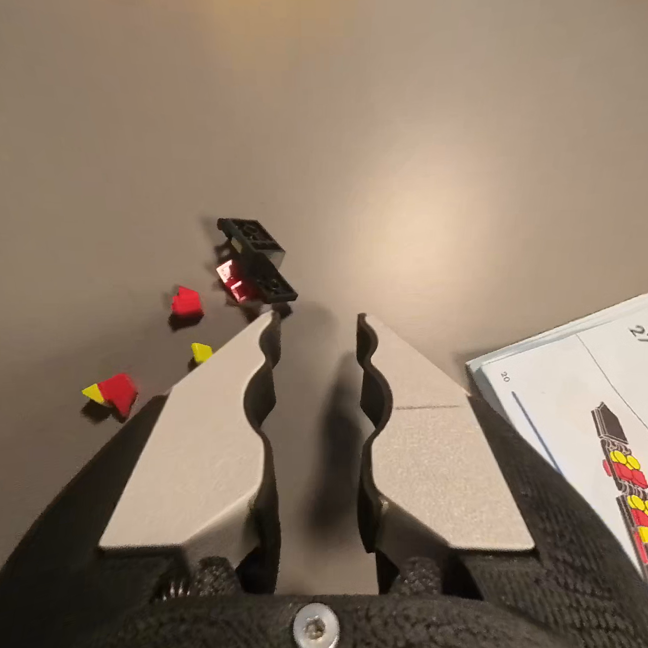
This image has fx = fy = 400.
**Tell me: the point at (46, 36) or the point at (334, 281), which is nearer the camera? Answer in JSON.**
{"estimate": "point at (334, 281)"}

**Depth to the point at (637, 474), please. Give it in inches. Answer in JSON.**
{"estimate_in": 5.4}

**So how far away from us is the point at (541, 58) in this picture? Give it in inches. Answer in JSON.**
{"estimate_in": 9.6}

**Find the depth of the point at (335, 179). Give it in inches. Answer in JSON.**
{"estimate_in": 7.9}

